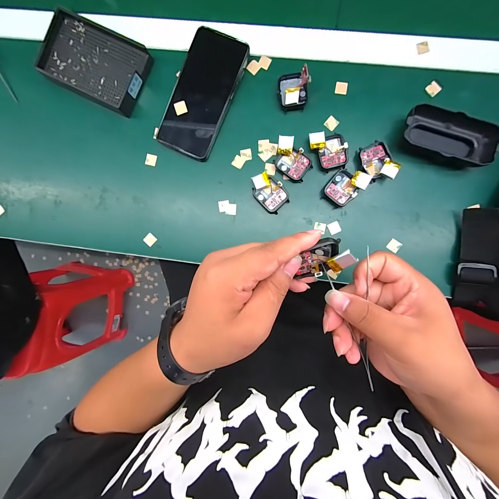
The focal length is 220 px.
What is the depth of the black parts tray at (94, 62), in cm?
31.2
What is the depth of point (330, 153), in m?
0.289
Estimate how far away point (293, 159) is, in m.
0.290
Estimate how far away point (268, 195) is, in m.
0.297
